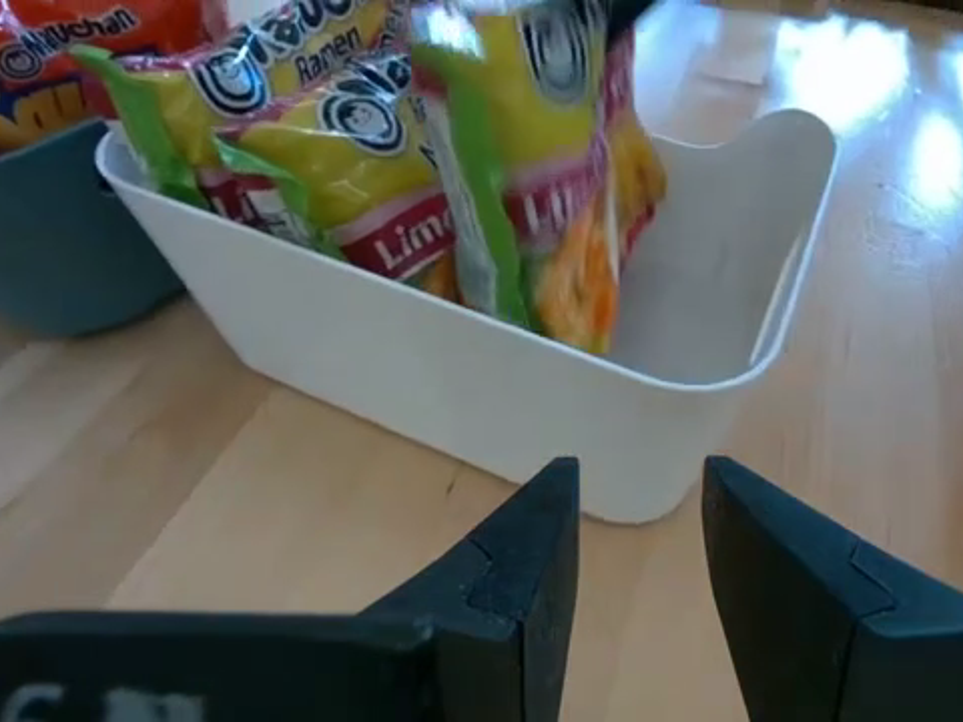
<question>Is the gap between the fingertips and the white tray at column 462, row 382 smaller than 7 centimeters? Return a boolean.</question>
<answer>false</answer>
